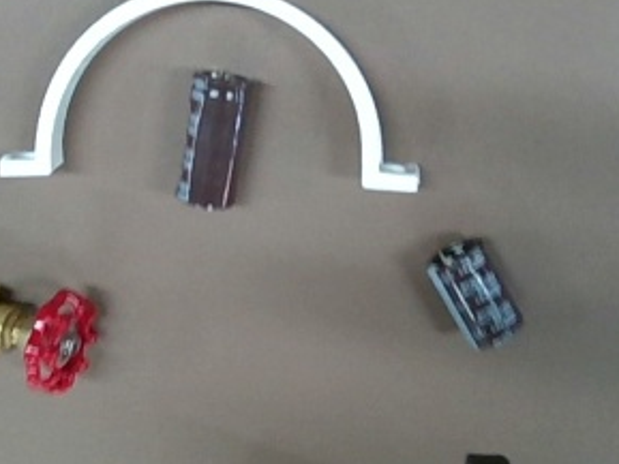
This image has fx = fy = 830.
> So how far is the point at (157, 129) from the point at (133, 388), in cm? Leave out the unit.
14.0
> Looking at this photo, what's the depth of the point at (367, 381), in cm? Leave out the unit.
44.1
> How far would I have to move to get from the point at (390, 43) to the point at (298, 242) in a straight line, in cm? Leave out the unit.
10.8
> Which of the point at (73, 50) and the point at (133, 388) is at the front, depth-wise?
point at (73, 50)
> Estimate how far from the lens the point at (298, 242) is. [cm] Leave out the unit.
42.0
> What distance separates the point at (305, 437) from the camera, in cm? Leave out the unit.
45.0
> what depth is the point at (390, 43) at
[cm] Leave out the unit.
39.2
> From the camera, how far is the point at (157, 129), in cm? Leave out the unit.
40.5
